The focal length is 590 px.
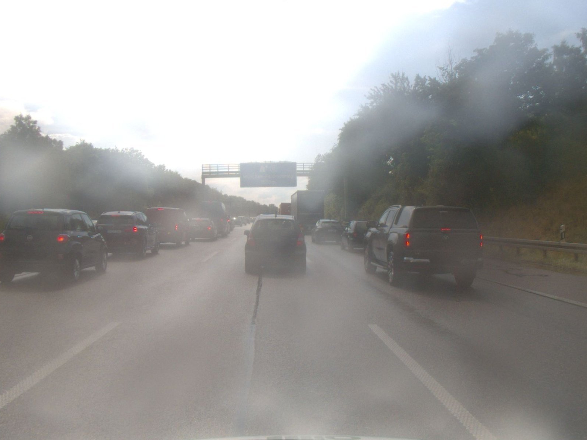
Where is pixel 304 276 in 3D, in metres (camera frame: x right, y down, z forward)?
(0.29, 1.44, 15.84)

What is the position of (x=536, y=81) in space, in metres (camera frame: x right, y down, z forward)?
(15.55, -8.45, 38.22)

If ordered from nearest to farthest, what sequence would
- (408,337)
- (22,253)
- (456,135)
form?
(408,337), (22,253), (456,135)

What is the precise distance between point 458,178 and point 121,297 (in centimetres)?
3627

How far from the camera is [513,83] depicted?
40.9 m

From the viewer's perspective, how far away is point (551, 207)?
107 ft

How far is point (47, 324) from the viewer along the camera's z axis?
8443 mm

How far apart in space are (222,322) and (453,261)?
624 cm

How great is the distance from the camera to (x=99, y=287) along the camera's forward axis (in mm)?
13064

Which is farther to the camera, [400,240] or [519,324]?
[400,240]

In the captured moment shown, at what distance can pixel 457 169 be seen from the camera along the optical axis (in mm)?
40646

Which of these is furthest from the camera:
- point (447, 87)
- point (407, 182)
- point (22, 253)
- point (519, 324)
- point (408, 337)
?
point (407, 182)

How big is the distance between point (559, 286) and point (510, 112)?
90.7 ft

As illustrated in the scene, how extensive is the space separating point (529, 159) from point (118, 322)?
31543 millimetres

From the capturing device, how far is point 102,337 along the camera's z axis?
24.4 feet

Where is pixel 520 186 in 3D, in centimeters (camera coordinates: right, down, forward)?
(1338, -186, 3521)

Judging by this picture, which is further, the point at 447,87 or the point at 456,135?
the point at 447,87

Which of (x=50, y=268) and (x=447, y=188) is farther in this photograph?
(x=447, y=188)

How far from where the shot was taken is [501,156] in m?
40.3

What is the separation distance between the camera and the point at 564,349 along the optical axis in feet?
23.0

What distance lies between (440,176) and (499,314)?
118ft

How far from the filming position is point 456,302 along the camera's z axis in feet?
36.2

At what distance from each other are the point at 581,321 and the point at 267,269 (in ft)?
29.1
